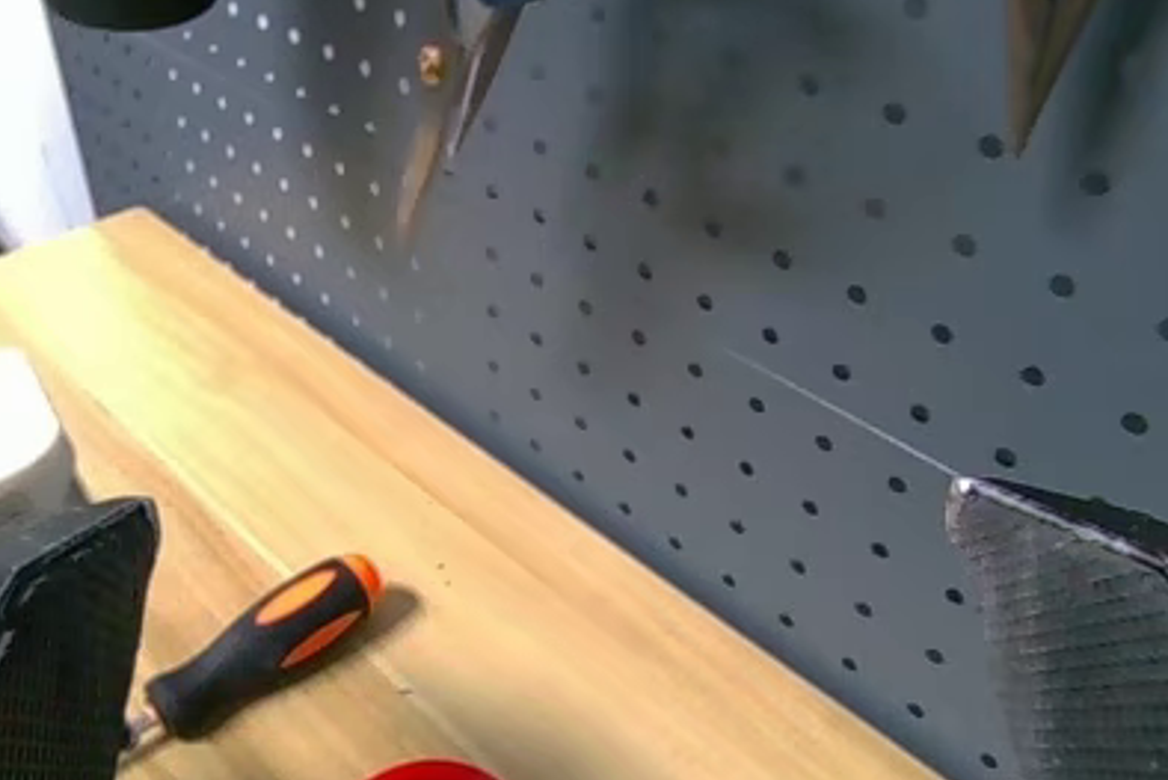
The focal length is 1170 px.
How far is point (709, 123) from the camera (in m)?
0.316
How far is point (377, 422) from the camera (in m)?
0.495
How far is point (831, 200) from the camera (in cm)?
29.6
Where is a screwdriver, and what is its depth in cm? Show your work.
Position in the image: (306, 615)
Opposite edges: (229, 629), (273, 689)
Span in the image = sqrt((273 - 229)**2 + (689 - 629)**2) = 74 px
Physical span ~ 2.4 cm
Depth = focal length * physical span / span in the image = 1170 * 2.4 / 74 = 37.9 cm
